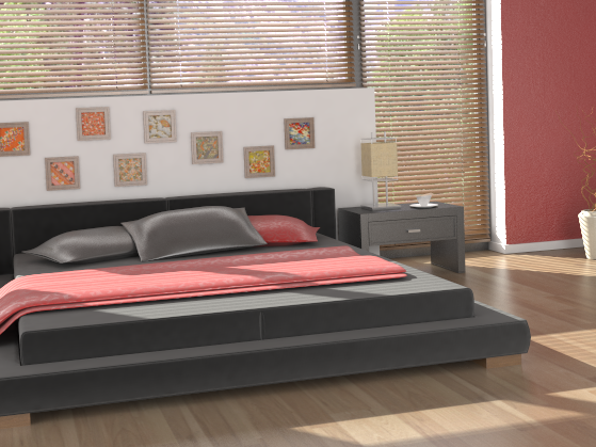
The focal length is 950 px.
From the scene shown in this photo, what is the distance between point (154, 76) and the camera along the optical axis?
606cm

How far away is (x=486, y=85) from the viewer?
6.82 m

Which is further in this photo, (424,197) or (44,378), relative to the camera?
(424,197)

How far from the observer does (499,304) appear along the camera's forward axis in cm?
512

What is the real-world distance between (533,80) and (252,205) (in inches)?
90.5

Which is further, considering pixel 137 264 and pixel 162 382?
pixel 137 264

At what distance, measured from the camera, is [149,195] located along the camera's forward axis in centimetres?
586

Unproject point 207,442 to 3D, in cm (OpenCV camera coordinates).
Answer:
(-30, 72, 317)

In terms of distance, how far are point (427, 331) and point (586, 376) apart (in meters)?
0.64

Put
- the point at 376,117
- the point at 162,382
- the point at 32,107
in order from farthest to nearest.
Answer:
1. the point at 376,117
2. the point at 32,107
3. the point at 162,382

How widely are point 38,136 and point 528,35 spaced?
3433mm

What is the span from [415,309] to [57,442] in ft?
5.05

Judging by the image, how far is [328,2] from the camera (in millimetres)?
6377

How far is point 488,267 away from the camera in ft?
20.5

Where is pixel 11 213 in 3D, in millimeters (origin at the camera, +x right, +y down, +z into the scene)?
(-1677, -56, 5479)

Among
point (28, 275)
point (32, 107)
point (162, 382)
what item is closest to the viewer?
point (162, 382)

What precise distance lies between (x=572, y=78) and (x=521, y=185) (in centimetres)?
85

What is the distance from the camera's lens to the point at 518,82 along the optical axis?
666 cm

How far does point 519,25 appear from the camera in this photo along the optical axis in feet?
21.7

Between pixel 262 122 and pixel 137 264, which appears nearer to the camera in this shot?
pixel 137 264

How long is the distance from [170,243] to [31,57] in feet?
5.52

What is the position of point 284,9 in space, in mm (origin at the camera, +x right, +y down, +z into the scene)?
(-93, -1438, 6278)

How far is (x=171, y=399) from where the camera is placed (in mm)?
3641
